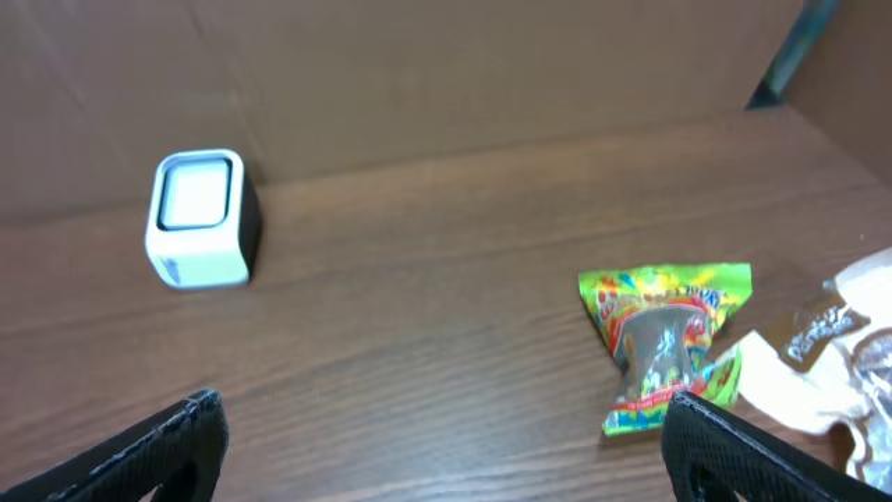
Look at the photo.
The left-right offset of the packet at (816, 377) with respect to the end effector is 296 mm to the right.
The lateral shift required before the jaws line up with the snack bag at (661, 307) is 173 mm to the right.
To be level with the snack bag at (661, 307), the gripper must still advance 237 mm.
The axial distance from the jaws to the packet at (816, 377) is 212 mm.
